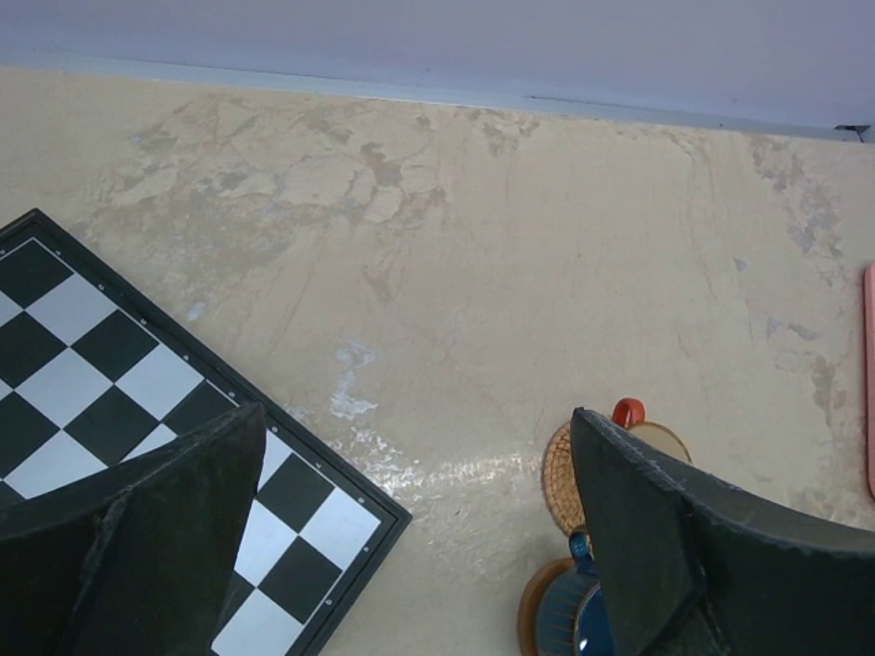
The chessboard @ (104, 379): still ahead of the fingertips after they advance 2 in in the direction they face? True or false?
True.
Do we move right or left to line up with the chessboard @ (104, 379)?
My answer: left.
